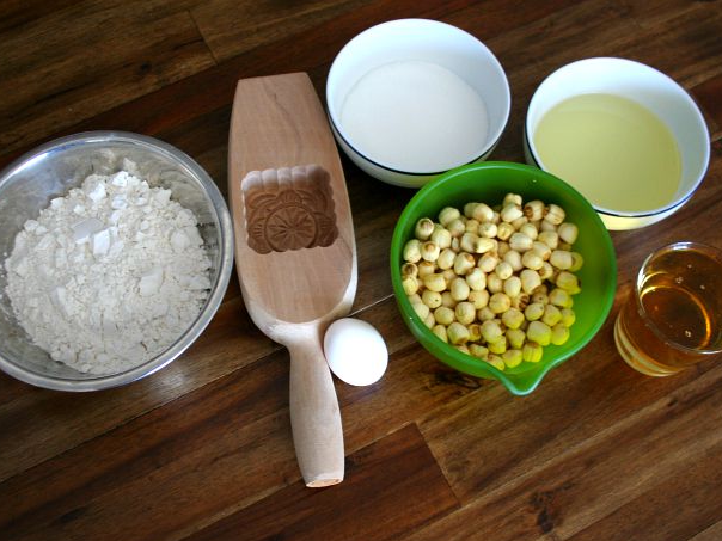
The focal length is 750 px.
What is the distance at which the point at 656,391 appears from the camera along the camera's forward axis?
0.84m

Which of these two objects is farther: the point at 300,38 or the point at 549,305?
the point at 300,38

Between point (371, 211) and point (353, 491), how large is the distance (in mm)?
320

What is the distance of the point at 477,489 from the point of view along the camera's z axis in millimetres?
793

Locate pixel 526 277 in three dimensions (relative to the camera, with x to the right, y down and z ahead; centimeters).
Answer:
(17, 1, 79)

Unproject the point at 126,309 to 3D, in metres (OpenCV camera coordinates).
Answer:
(-0.25, 0.04, 0.78)

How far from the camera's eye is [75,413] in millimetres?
803

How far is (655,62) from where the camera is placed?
1.01 metres

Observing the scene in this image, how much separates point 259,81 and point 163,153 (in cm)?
15

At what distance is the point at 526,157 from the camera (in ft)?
2.79

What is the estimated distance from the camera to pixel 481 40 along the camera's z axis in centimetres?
101

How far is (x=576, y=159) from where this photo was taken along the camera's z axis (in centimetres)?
88

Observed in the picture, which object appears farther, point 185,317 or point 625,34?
point 625,34

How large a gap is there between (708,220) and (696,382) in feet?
0.67

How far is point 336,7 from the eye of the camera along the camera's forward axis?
1.02 m

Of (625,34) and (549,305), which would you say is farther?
(625,34)

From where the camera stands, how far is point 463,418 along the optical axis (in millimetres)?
817

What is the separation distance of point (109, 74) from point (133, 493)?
529 millimetres

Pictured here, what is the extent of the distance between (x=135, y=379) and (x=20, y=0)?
1.97 feet

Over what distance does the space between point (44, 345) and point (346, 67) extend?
0.45 m

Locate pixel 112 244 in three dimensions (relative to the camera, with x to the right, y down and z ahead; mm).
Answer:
(-266, -28, 802)
